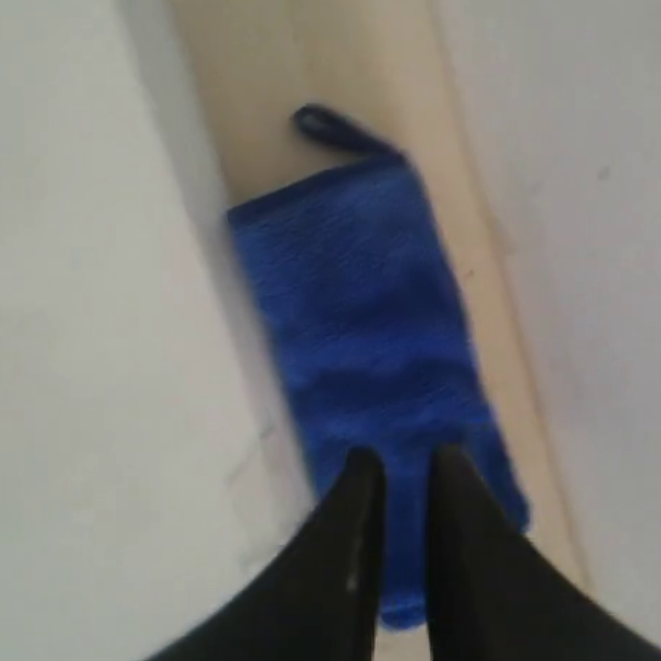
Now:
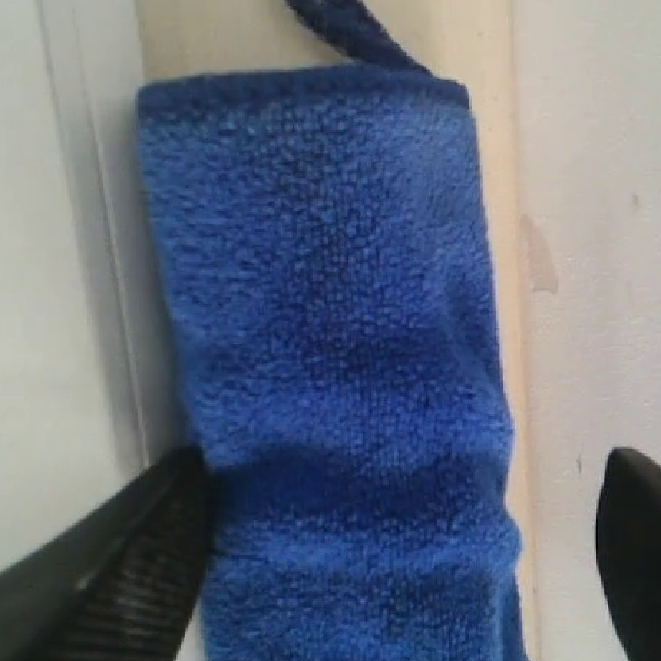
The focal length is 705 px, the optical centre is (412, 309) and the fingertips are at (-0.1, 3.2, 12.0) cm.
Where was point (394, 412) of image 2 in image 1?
[380, 341]
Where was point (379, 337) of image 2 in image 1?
[362, 304]
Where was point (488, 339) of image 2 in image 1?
[439, 291]
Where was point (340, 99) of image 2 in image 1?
[315, 194]
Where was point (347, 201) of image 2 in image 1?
[329, 240]
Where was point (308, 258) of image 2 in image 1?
[316, 273]
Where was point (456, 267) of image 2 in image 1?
[407, 256]
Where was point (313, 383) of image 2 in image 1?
[332, 336]
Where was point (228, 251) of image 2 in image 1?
[277, 280]
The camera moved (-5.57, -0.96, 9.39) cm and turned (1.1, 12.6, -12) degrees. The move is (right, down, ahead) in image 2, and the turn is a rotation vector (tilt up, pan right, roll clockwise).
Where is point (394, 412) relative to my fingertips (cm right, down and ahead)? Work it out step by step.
Same point in image 1: (380, 341)
Lens distortion: small
Corrected for the turn = (380, 341) rotated by (-1.1, -12.6, 12) degrees = (214, 332)
Disparity in x = 214 - 394 = -180 px
Pixels from centre = 214 - 412 = -198 px
Depth = (focal length * move right - pixels from centre * move ahead) / disparity = (705 * (-5.57) - (-198) * 9.39) / (-180) = (-3926.85 - (-1859.22)) / (-180) = -2067.63 / (-180) = 11.5 cm
Right of the camera = (x - centre x) * depth / focal length = (394 - 412) * 11.5 / 705 = -0.3 cm
Down from the camera = (y - centre y) * depth / focal length = (412 - 309) * 11.5 / 705 = 1.7 cm
From the fingertips = (right, down, depth) - fingertips = (-0.3, 1.7, 11.5) - (-0.1, 3.2, 12.0) = (-0.2, -1.5, -0.5) cm
Is that point where the fingertips would close? maybe
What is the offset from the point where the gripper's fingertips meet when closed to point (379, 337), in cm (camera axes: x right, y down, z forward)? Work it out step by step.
Same point in image 1: (362, 304)
Lens distortion: small
Corrected for the turn = (362, 304) rotated by (-1.1, -12.6, 12) degrees = (203, 290)
Disparity in x = 203 - 379 = -176 px
Pixels from centre = 203 - 412 = -209 px
Depth = (focal length * move right - pixels from centre * move ahead) / disparity = (705 * (-5.57) - (-209) * 9.39) / (-176) = (-3926.85 - (-1962.51)) / (-176) = -1964.34 / (-176) = 11.2 cm
Right of the camera = (x - centre x) * depth / focal length = (379 - 412) * 11.2 / 705 = -0.5 cm
Down from the camera = (y - centre y) * depth / focal length = (337 - 309) * 11.2 / 705 = 0.4 cm
From the fingertips = (right, down, depth) - fingertips = (-0.5, 0.4, 11.2) - (-0.1, 3.2, 12.0) = (-0.4, -2.8, -0.8) cm
Is that point where the fingertips would close? no
